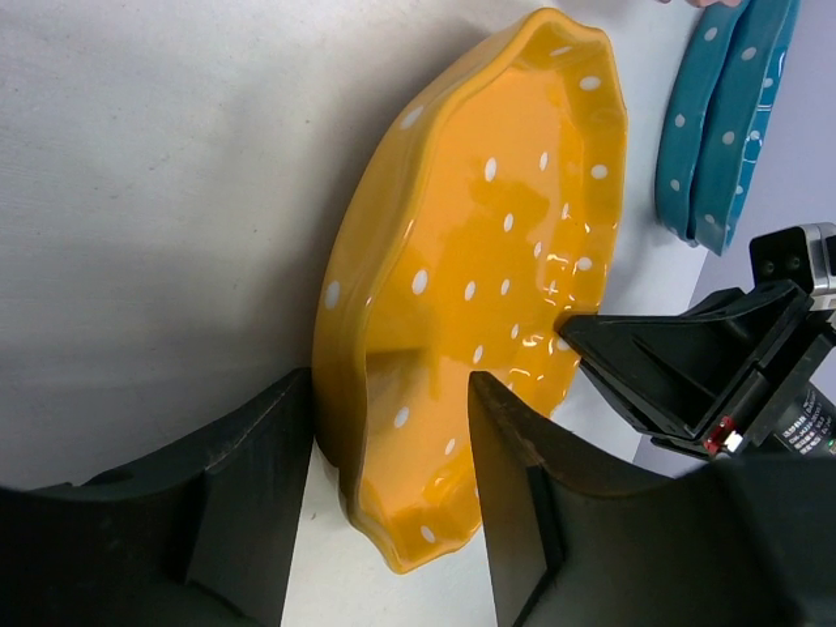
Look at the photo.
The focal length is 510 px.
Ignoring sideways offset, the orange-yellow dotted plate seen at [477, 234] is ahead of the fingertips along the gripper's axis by 5 centimeters.
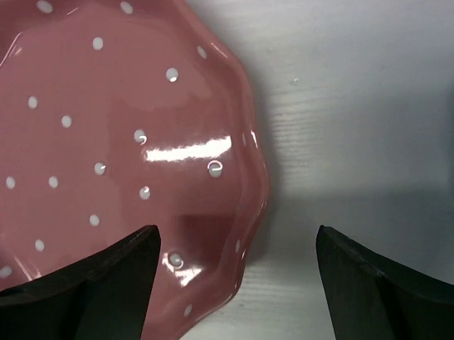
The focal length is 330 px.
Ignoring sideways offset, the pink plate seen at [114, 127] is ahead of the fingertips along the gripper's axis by 6 centimeters.
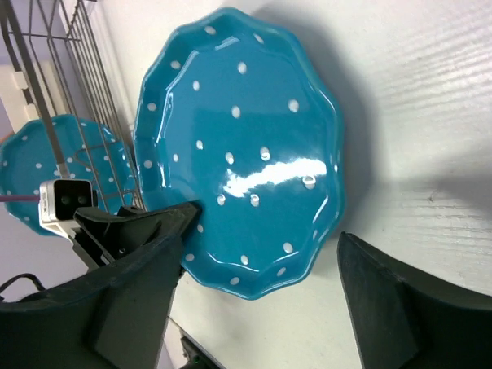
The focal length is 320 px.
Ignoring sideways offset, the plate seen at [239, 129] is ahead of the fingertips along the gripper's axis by 10 centimeters.
